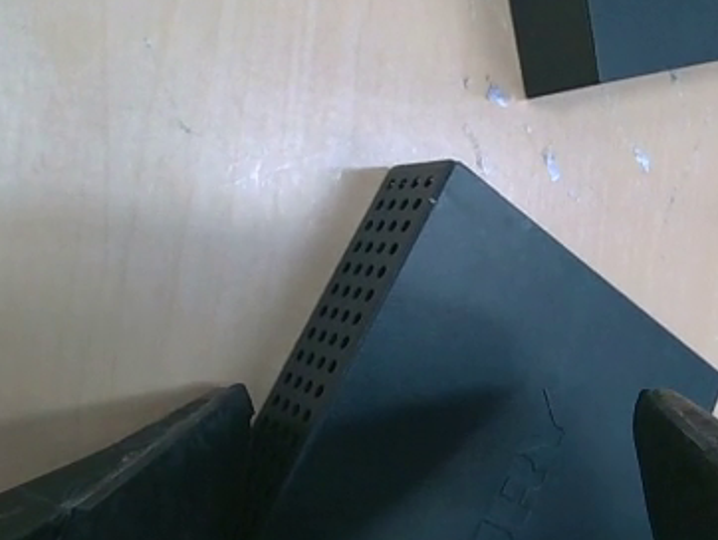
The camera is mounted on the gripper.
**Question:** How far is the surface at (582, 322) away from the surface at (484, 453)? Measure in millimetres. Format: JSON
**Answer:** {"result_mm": 35}

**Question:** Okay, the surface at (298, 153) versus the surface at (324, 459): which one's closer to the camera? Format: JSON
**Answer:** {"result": "surface at (324, 459)"}

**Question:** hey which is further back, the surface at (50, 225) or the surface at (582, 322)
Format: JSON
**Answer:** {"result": "surface at (582, 322)"}

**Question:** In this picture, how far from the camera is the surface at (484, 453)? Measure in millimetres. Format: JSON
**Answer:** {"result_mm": 149}

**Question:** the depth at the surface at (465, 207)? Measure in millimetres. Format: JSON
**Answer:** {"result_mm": 143}

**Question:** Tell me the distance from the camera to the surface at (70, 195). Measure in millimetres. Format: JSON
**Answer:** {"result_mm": 139}

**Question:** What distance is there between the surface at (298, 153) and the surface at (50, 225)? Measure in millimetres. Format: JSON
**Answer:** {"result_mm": 46}

